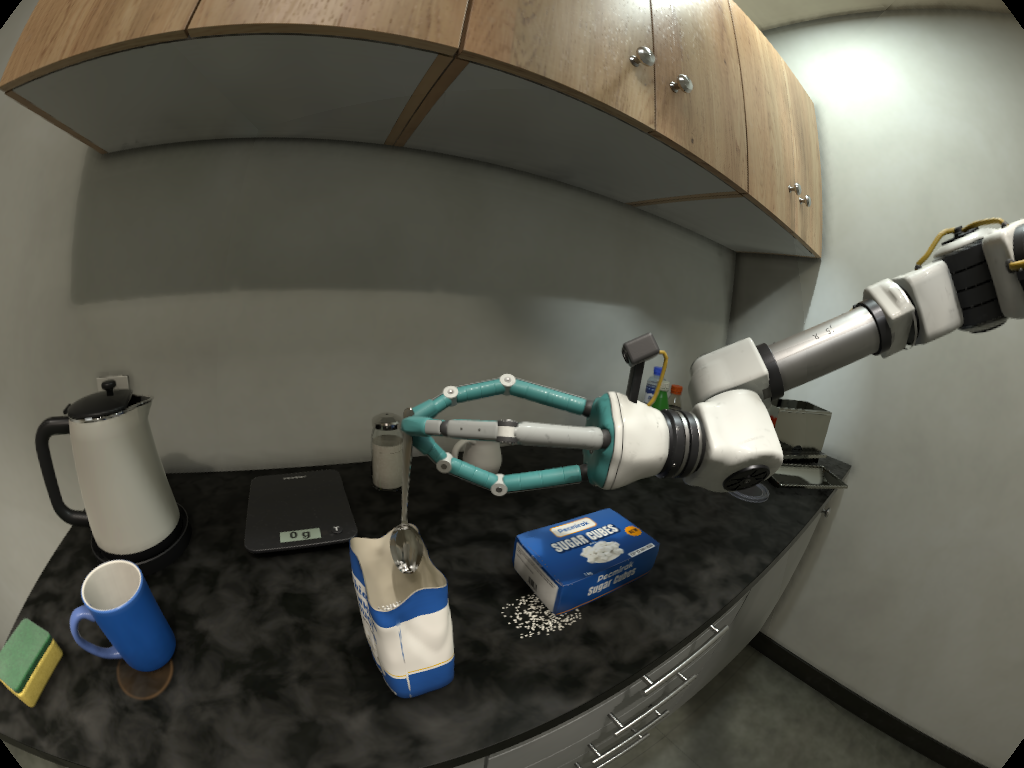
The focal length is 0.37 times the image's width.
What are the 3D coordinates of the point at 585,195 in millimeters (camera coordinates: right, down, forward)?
(176, -453, 812)

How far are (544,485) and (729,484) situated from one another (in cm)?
17.0

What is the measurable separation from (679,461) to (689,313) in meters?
0.981

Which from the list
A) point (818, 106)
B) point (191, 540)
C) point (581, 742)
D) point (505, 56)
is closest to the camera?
point (505, 56)

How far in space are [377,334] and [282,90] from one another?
18.18 inches

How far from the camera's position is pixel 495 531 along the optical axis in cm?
54.6

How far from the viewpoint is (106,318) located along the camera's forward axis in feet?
1.270

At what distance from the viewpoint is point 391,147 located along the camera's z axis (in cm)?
58.4

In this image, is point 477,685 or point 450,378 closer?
point 477,685

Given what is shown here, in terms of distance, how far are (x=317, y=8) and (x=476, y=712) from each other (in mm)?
699

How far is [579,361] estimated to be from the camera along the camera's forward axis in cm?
92.5

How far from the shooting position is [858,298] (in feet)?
2.591

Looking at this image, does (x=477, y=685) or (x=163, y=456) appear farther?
(x=163, y=456)

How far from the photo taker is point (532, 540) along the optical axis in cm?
44.9

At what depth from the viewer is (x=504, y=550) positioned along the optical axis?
502 millimetres

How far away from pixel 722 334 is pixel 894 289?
3.587 ft

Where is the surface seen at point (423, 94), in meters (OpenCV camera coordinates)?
(-0.120, -0.392, 0.393)

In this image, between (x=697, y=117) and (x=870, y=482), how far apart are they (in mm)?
1142

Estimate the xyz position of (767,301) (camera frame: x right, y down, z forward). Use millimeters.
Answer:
(904, -292, 1093)

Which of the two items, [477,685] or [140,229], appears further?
[140,229]

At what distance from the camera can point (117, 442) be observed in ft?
0.874

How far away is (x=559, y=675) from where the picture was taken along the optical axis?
29.7 centimetres

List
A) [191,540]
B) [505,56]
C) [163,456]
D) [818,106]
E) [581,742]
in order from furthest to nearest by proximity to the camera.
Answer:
[818,106] > [163,456] > [581,742] > [191,540] > [505,56]
